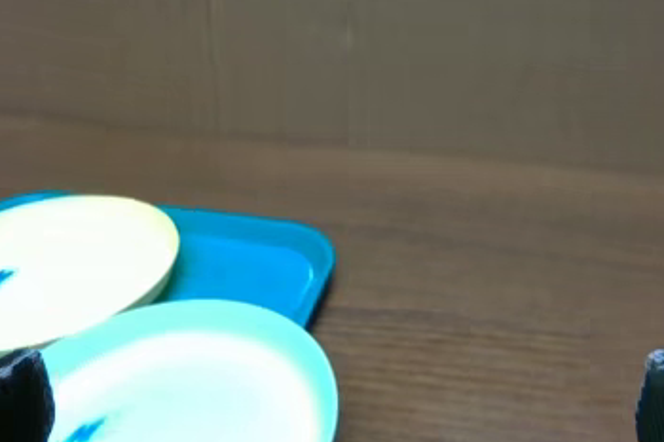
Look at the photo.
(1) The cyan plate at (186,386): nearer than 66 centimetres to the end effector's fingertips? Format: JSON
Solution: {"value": true}
